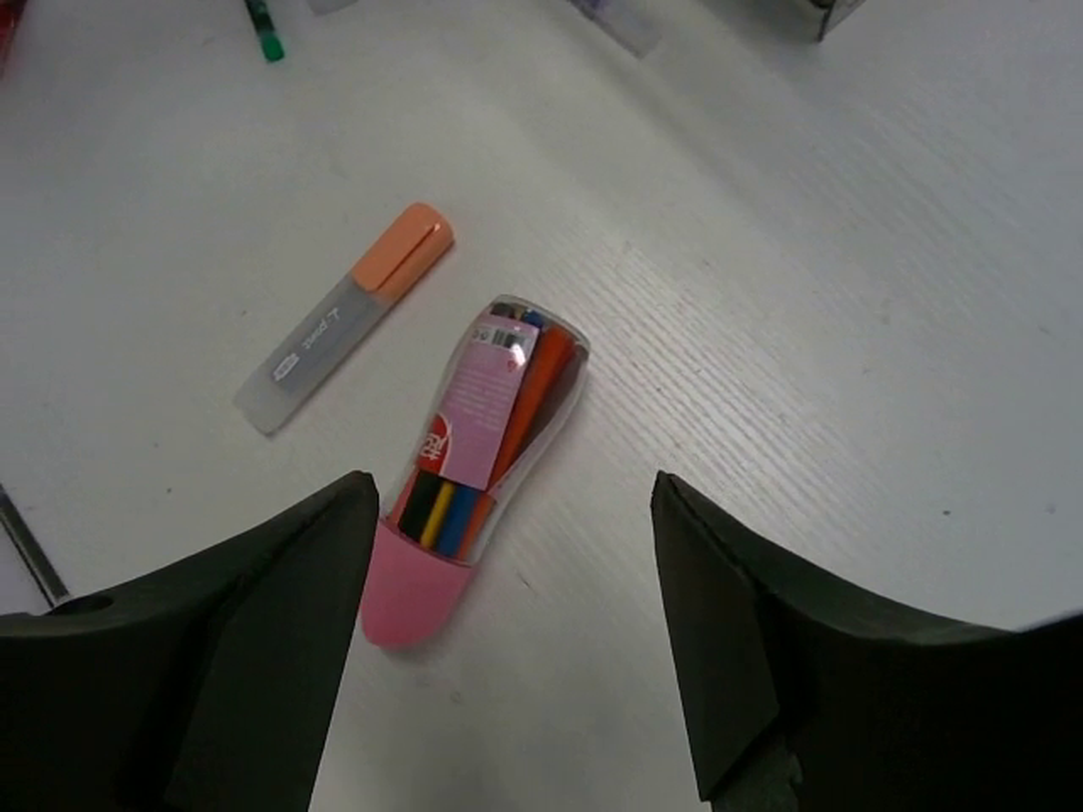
(1) What width must the gripper clear to close on the orange-grey marker at x=346, y=318? I need it in mm.
Solution: 24
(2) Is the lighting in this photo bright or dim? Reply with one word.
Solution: Dim
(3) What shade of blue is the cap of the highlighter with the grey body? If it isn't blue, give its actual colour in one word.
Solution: Orange
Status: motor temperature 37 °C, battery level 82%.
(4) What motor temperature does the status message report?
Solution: The reported motor temperature is 37 °C.
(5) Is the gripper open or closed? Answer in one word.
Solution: Open
